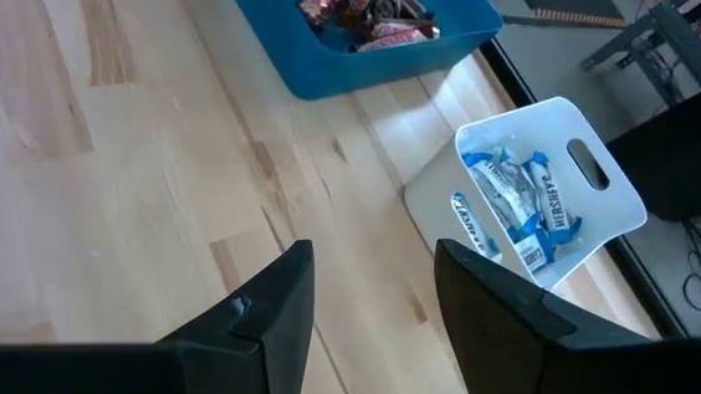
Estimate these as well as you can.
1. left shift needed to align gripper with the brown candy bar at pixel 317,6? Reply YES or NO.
YES
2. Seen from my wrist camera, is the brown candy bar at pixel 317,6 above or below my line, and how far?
87 mm up
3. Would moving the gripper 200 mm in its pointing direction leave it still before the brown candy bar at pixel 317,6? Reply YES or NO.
YES
